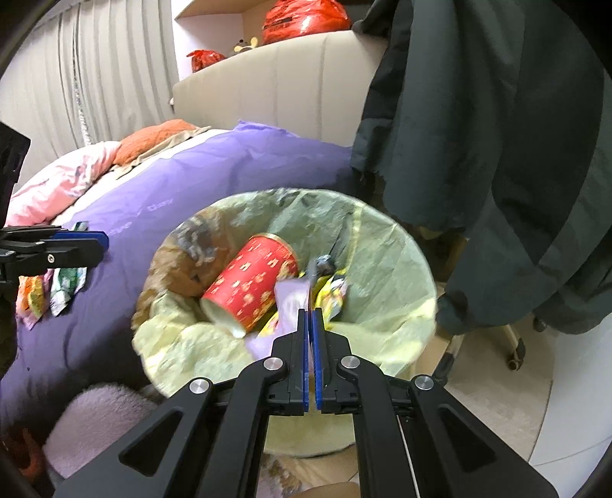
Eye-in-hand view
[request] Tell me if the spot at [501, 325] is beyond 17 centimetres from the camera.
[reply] yes
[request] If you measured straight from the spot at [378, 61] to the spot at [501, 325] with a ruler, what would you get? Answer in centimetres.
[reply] ~57.0 centimetres
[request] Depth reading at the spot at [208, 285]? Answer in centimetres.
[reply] Roughly 20.0 centimetres from the viewpoint.
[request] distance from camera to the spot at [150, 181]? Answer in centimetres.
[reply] Its depth is about 52.2 centimetres.
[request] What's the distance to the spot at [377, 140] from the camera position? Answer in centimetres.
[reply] Roughly 40.1 centimetres from the viewpoint.
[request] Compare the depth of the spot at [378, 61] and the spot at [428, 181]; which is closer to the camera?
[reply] It's the spot at [428, 181].
